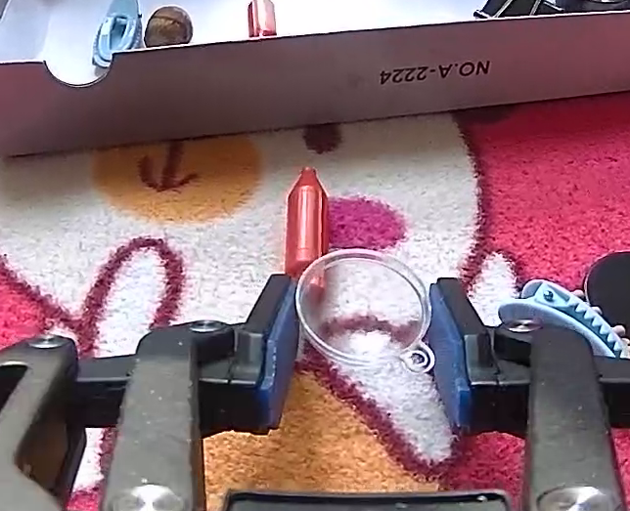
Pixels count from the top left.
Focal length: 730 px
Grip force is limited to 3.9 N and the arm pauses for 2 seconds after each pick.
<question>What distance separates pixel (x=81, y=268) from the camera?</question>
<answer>189 mm</answer>
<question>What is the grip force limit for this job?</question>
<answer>3.9 N</answer>
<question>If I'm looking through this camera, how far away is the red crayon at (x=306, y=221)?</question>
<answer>189 mm</answer>
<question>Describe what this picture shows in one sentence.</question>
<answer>A gripper with blue-lined jaws is around a clear round plastic piece over a colorful patterned rug, with a red crayon-shaped object, a light blue clip and a box of small items nearby.</answer>
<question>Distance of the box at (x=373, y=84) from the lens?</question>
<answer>222 mm</answer>
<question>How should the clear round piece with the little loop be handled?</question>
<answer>Grip it gently by its outer rim so it doesn't crack or slip.</answer>
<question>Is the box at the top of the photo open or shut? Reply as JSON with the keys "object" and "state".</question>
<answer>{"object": "box", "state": "open"}</answer>
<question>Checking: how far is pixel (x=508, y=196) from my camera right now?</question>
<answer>210 mm</answer>
